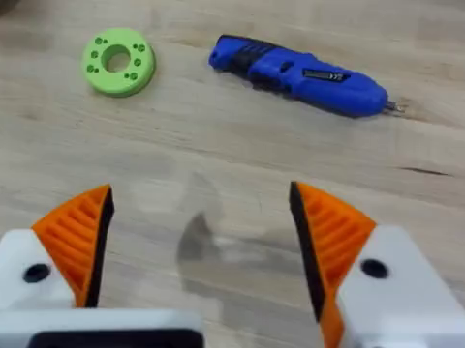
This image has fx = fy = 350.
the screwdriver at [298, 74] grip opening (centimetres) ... 5.2
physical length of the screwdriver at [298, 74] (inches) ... 8.7
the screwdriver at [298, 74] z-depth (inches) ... 15.5
